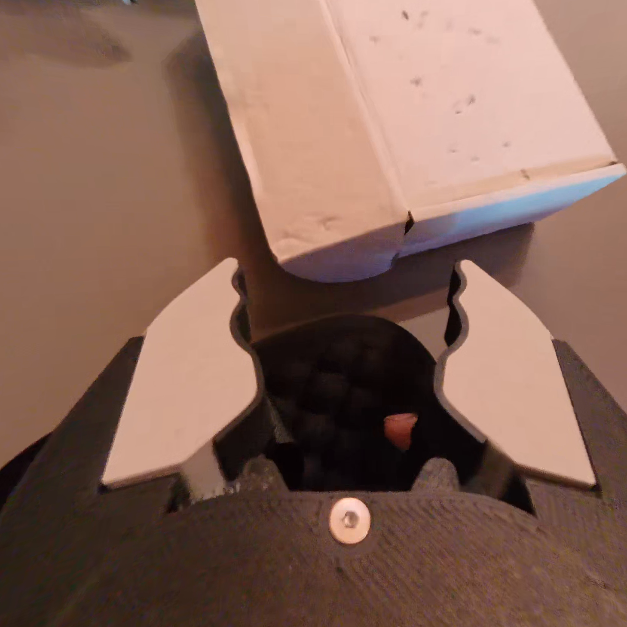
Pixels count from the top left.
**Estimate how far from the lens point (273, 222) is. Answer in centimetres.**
roughly 12.5 centimetres

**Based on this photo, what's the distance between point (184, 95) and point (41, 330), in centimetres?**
roughly 12.8 centimetres

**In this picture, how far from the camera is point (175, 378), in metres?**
roughly 0.082 metres

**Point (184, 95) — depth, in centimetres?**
roughly 17.7 centimetres

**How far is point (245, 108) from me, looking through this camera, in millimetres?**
roughly 131 millimetres

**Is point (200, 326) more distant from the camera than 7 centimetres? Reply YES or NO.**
YES

